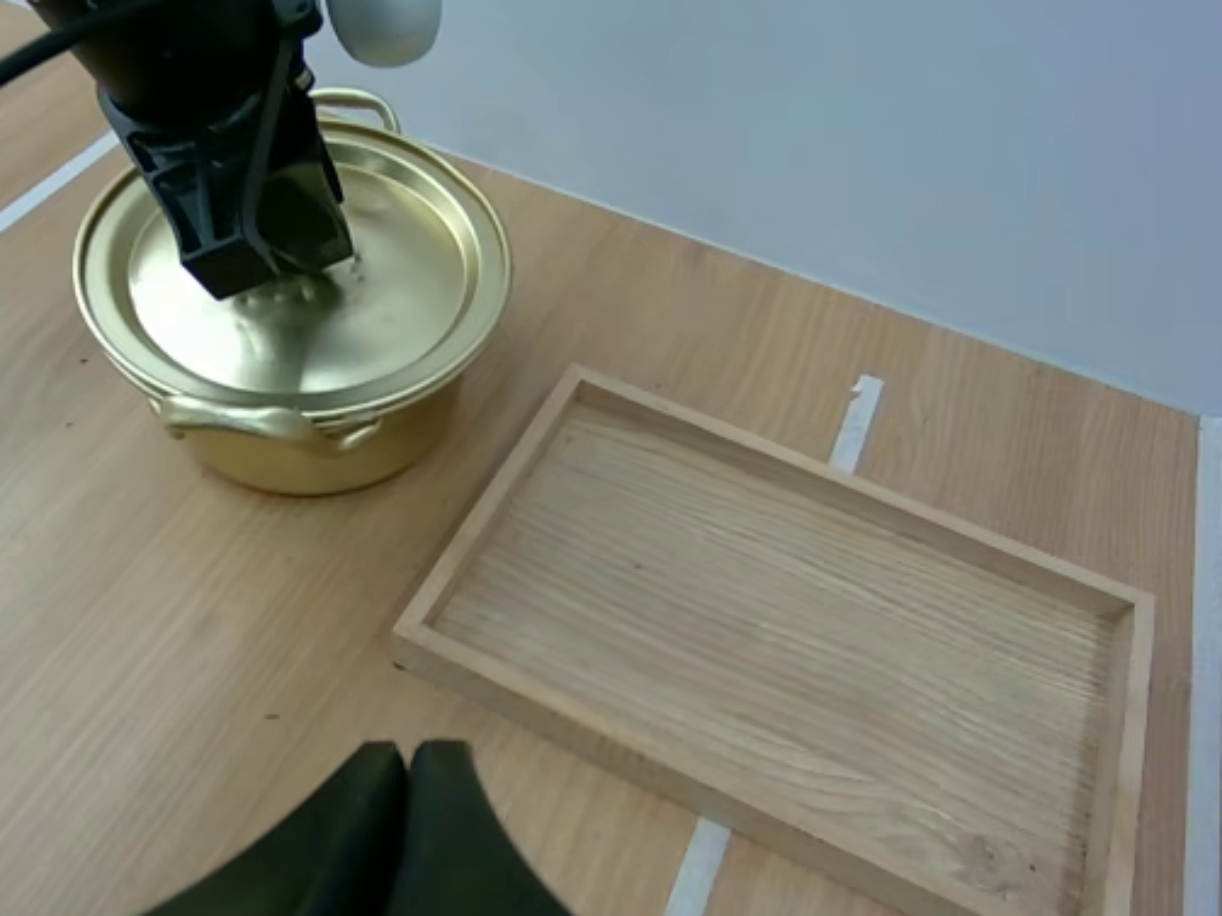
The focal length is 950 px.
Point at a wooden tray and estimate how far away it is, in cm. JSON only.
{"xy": [781, 594], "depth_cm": 38.0}
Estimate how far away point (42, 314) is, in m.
0.455
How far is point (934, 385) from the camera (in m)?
0.470
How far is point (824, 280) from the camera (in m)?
0.510
